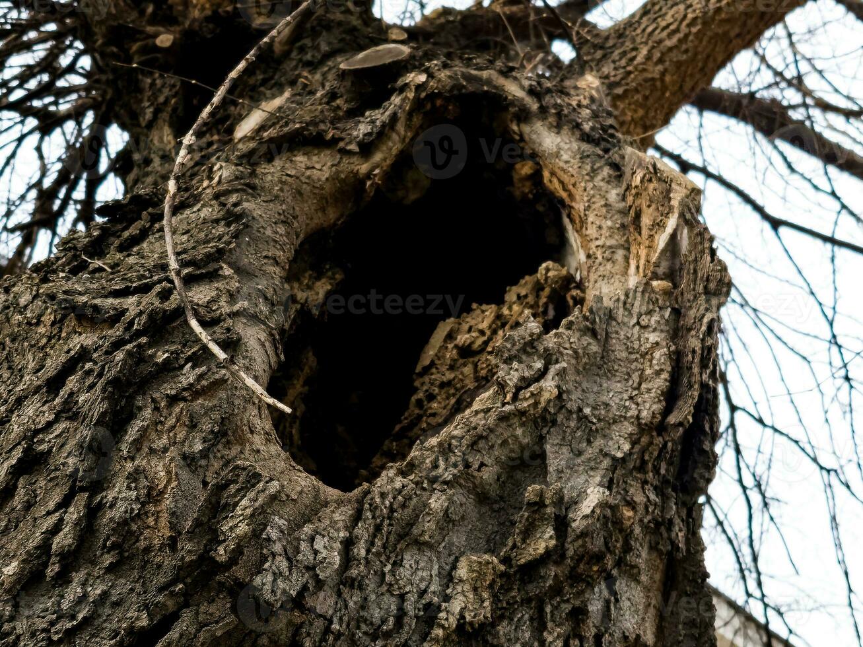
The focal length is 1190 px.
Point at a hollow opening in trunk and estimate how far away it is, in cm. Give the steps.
Position in the image: (401, 300)
Edges: (284, 447), (512, 149)
Apparent span = √((512 − 284)² + (447 − 149)²) = 375 px
True span ≈ 37.3 cm
Depth = focal length × true span / apparent span = 1190 × 37.3 / 375 = 118.4 cm
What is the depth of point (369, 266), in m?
1.193
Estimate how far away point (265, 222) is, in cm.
102.7
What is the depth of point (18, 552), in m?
0.800
